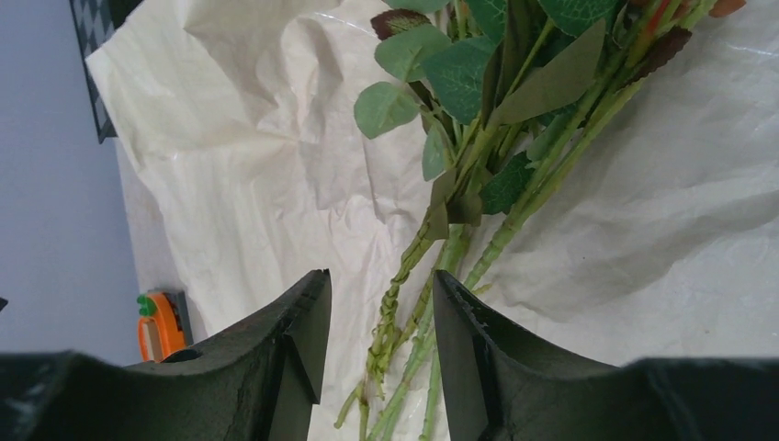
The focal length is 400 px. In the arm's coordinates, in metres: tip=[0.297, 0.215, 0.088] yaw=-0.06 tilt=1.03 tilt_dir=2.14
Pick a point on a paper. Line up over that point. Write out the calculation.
Paper: at (634, 273)
Spot straight below the gripper: (475, 255)
Gap right in the image ~ 0.068 m
Gap up in the image ~ 0.002 m
Image right, in the arm's axes = (cos(yaw), sin(yaw)) = (cos(-0.06), sin(-0.06)) = (0.998, -0.060)
Image up, in the arm's axes = (-sin(yaw), cos(yaw)) = (0.060, 0.998)
Move = gap right * image right + gap up * image up = 0.068 * (0.998, -0.060) + 0.002 * (0.060, 0.998) = (0.068, -0.002) m
New position = tip + move = (0.297, 0.215) + (0.068, -0.002) = (0.365, 0.213) m
Length of the move = sqrt(0.068**2 + (-0.002)**2) = 0.068 m
Lined up before the move (within 0.02 m)? 0.068 >= 0.02, so no
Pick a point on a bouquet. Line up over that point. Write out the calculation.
Bouquet: at (517, 71)
Spot straight below the gripper: (475, 255)
Gap right in the image ~ 0.044 m
Gap up in the image ~ 0.071 m
Image right, in the arm's axes = (cos(yaw), sin(yaw)) = (cos(-0.06), sin(-0.06)) = (0.998, -0.060)
Image up, in the arm's axes = (-sin(yaw), cos(yaw)) = (0.060, 0.998)
Move = gap right * image right + gap up * image up = 0.044 * (0.998, -0.060) + 0.071 * (0.060, 0.998) = (0.048, 0.068) m
New position = tip + move = (0.297, 0.215) + (0.048, 0.068) = (0.345, 0.283) m
Length of the move = sqrt(0.048**2 + 0.068**2) = 0.083 m
Lined up before the move (within 0.02 m)? 0.083 >= 0.02, so no
